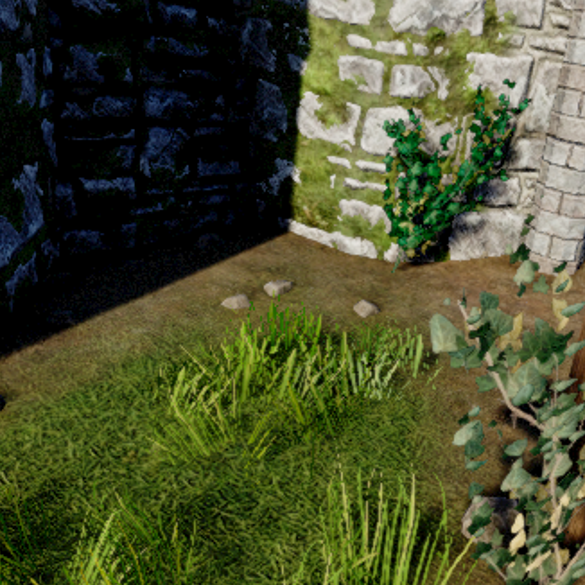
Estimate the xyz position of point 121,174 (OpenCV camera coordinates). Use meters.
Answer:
(-1.63, -1.21, 6.00)

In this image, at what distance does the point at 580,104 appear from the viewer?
4943 mm

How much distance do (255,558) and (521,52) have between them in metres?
4.86

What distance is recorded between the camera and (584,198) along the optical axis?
5.29m

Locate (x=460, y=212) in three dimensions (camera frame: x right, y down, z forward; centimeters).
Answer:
(173, -82, 561)

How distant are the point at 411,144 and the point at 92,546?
391 centimetres

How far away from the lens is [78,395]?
4.06 metres

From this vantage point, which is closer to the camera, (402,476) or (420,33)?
(402,476)

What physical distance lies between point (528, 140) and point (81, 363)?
4544mm

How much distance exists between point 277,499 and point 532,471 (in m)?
1.52

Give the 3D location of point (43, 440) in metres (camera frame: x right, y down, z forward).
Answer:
(-1.33, 0.78, 3.71)

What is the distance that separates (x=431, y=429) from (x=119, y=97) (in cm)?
427

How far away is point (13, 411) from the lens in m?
3.92

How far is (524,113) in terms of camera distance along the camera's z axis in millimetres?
5456

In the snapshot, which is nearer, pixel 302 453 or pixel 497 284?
pixel 302 453

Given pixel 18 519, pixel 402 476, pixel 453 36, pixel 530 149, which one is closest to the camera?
pixel 18 519

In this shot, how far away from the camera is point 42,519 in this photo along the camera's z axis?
323 cm

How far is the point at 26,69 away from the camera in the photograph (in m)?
4.65

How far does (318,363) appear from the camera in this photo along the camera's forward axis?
4.45 m

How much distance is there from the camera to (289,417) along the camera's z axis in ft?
12.8

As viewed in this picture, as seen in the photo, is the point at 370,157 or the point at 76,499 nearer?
the point at 76,499

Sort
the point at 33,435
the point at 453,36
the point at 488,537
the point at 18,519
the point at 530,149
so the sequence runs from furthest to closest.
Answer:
the point at 530,149 > the point at 453,36 > the point at 33,435 > the point at 18,519 > the point at 488,537

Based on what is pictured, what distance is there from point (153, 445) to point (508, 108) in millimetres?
4404
